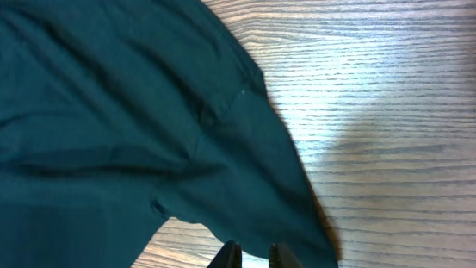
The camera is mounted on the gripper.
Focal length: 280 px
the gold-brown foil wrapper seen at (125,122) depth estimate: not in view
